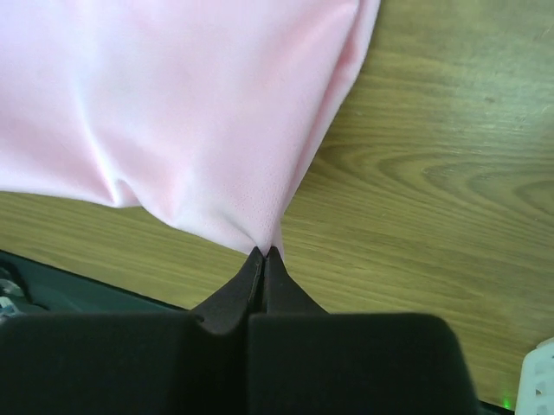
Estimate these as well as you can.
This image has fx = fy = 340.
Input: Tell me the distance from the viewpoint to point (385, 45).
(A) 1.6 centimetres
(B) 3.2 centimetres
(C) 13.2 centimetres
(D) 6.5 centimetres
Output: C
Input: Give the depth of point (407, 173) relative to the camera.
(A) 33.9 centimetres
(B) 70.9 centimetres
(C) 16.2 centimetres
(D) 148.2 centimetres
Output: C
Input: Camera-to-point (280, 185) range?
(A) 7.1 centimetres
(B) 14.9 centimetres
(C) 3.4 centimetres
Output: B
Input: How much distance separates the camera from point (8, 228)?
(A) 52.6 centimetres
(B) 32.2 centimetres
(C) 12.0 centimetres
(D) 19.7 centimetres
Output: B
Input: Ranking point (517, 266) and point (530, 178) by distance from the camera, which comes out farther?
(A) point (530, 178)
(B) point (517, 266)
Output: B
